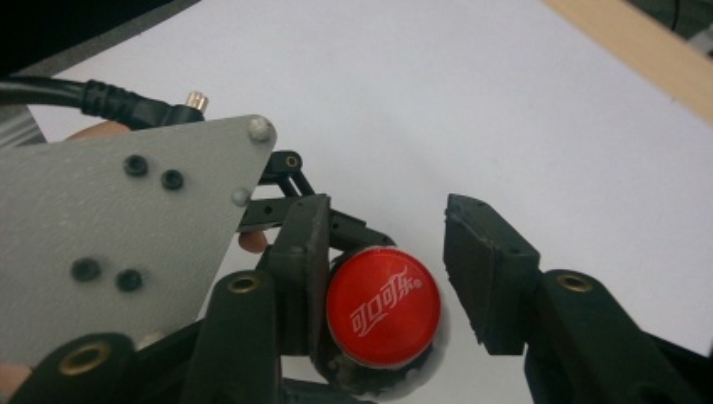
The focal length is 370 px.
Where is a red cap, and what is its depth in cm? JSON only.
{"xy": [384, 308], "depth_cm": 8.9}
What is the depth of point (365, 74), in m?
0.359
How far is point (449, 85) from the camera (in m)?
0.354
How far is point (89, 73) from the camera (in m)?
0.367
